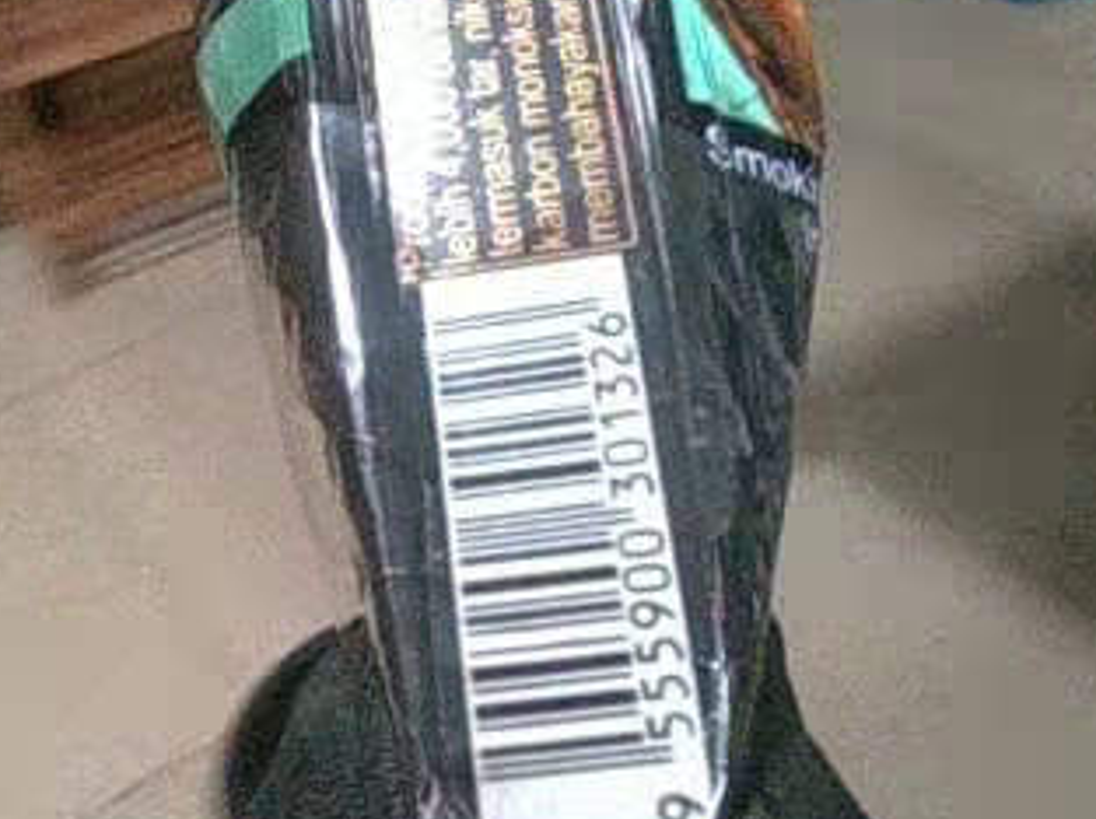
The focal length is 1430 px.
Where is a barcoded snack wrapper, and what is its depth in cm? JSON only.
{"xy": [505, 54], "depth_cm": 7.5}
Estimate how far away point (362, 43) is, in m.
0.077
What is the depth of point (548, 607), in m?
0.067
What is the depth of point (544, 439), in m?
0.069
